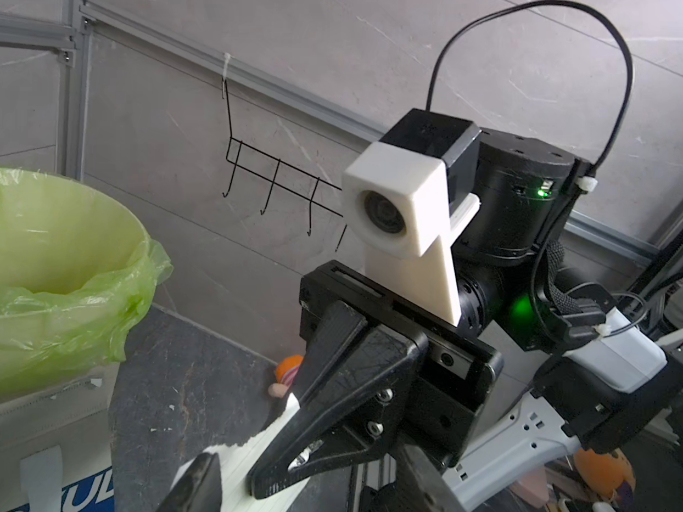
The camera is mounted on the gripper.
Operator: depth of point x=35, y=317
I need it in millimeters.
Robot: It's roughly 275 millimeters from the lens.
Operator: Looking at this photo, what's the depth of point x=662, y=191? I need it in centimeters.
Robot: Roughly 60.5 centimeters.
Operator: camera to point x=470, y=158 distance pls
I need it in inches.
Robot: I'd estimate 5.6 inches.
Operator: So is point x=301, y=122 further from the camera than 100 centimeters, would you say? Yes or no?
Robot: No.
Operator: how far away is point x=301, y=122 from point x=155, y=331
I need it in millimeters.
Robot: approx 472 millimeters
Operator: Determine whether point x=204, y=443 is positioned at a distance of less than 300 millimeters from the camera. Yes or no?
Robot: No.
